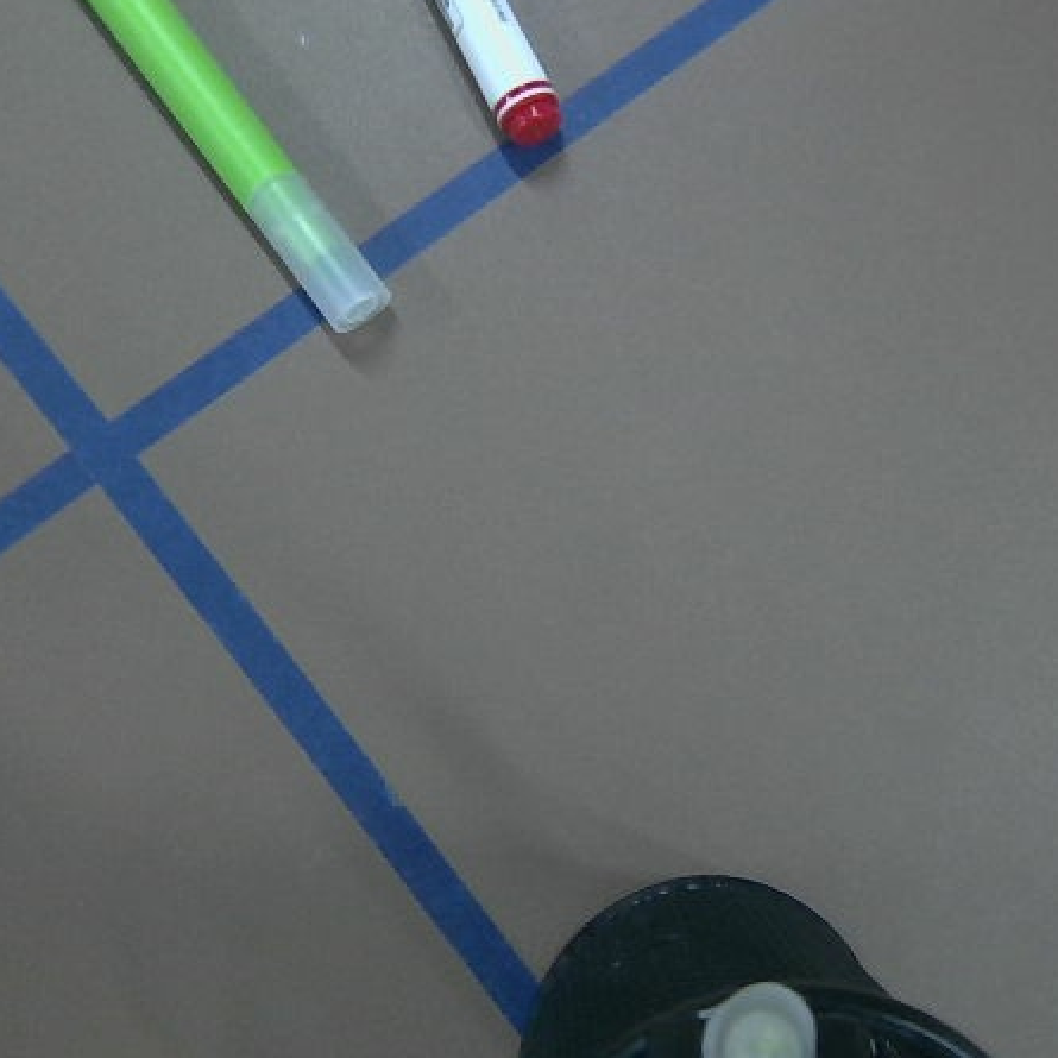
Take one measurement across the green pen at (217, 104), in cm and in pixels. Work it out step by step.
Physical size: about 1.5 cm
Edges: (183, 130), (237, 90)
Apparent size = sqrt((237 - 183)^2 + (130 - 90)^2) = 67 px
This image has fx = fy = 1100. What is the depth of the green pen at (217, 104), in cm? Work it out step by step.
Depth = focal length * physical size / apparent size = 1100 * 1.5 / 67 = 24.6 cm
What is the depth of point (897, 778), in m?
0.260
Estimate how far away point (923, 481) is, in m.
0.270
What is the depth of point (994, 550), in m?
0.269
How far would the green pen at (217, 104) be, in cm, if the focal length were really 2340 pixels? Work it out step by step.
Depth = focal length * physical size / apparent size = 2340 * 1.5 / 67 = 52.4 cm
